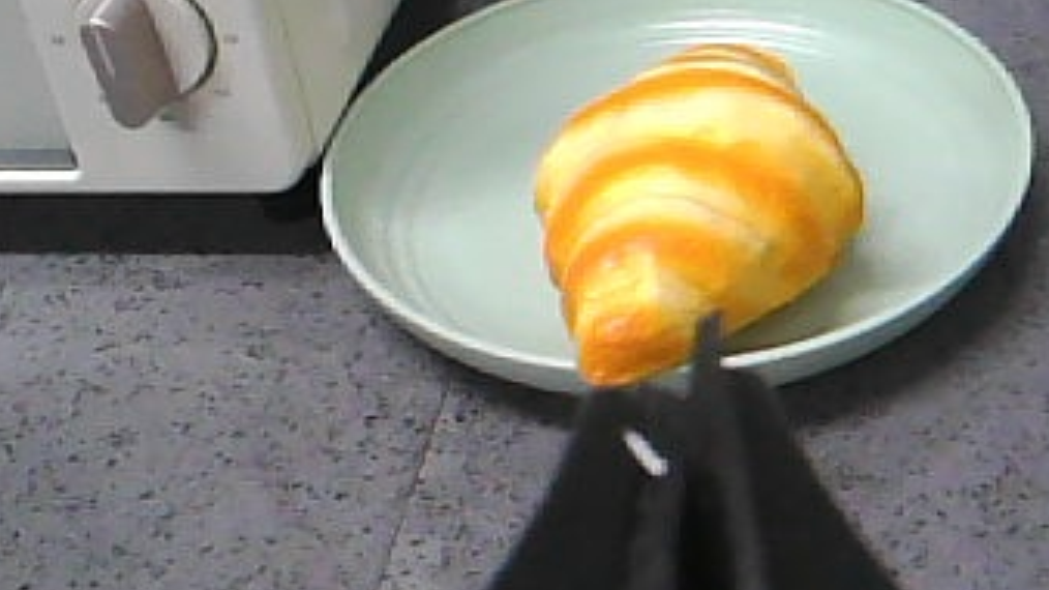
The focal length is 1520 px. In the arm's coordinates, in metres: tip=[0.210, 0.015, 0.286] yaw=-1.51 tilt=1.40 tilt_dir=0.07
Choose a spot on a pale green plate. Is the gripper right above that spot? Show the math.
Pale green plate: pixel (913, 104)
Spot straight below the gripper: below the picture
Error right in the picture ≈ 0.058 m
Error up in the picture ≈ 0.306 m
Picture right, in the arm's axes = (cos(yaw), sin(yaw)) = (cos(-1.51), sin(-1.51)) = (0.061, -0.998)
Picture up, in the arm's axes = (-sin(yaw), cos(yaw)) = (0.998, 0.061)
Move = error right · picture right + error up · picture up = 0.058 · (0.061, -0.998) + 0.306 · (0.998, 0.061) = (0.309, -0.039) m
Target = tip + move = (0.210, 0.015) + (0.309, -0.039) = (0.519, -0.024) m
Length of the move = √(0.309² + (-0.039)²) = 0.311 m
Lined up (within 0.02 m)? 0.311 ≥ 0.02, so no
